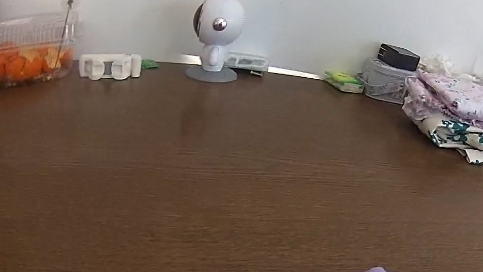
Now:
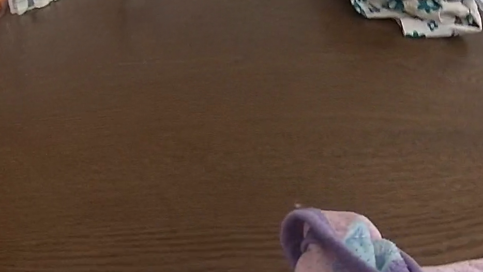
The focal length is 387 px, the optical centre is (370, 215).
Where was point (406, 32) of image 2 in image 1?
[470, 160]
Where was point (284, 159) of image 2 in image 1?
[451, 251]
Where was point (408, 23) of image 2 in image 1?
[471, 153]
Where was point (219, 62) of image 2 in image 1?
[359, 174]
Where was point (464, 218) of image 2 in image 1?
out of view
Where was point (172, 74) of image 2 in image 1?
[326, 178]
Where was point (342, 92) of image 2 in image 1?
[458, 206]
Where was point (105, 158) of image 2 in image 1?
[309, 241]
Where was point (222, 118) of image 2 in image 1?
[392, 219]
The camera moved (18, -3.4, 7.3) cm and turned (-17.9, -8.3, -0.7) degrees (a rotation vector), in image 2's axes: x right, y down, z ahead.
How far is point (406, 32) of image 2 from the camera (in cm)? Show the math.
Match in image 1: (470, 160)
Lens distortion: too large to triangulate
Depth by eye ≈ 38.8 cm
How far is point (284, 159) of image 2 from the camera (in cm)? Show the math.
Match in image 1: (451, 251)
Lens distortion: small
Corrected for the turn = (451, 251) rotated by (17.9, 8.3, 0.7) degrees = (515, 129)
Parallax in x = 515 − 284 = 231 px
Pixels from centre = 515 − 370 = 145 px
Depth = (focal length × move right − pixels from centre × move ahead) / parallax = (387 × 18 − 145 × 7.3) / 231 = (6966 − 1058.5) / 231 = 5907.5 / 231 = 25.6 cm
